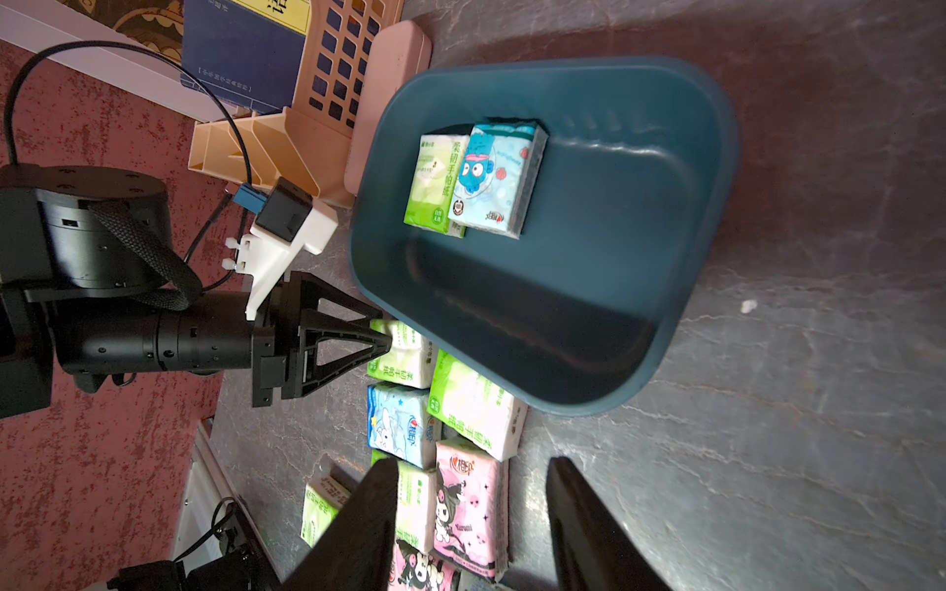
**Operator question: how far should I jog the arm left/right and up/down to center on the green packet at (441, 148) in centimeters? A rough figure will do.**
2 to the left / 6 up

**Do we move right or left to line up with the pink case at (402, 48)?**
left

**In the end effector frame, what up/down move lines me up with the pink case at (402, 48) in centimeters? A rough figure will do.**
14 up

